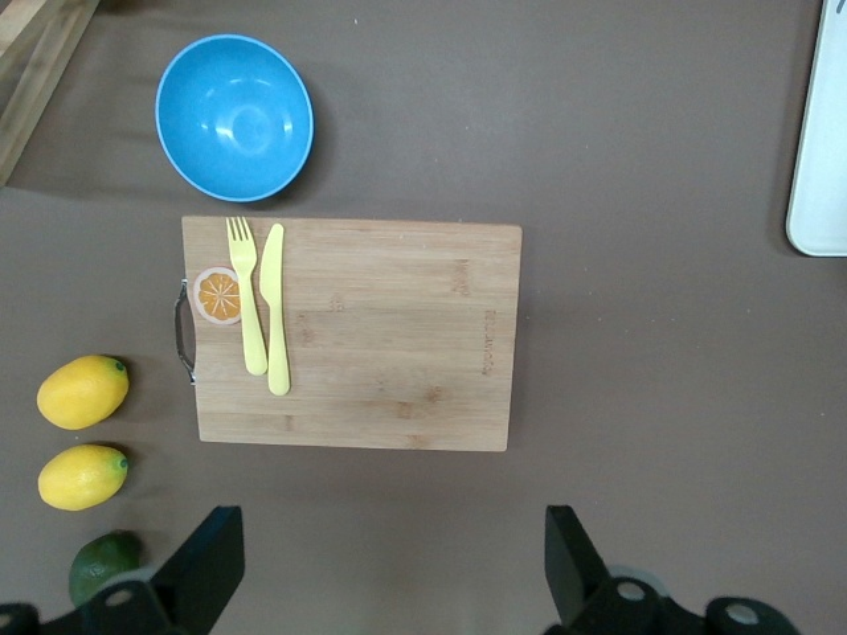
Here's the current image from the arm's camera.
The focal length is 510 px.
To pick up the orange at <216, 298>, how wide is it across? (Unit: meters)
About 0.046 meters.
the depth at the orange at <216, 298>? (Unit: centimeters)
About 50.5 centimeters.
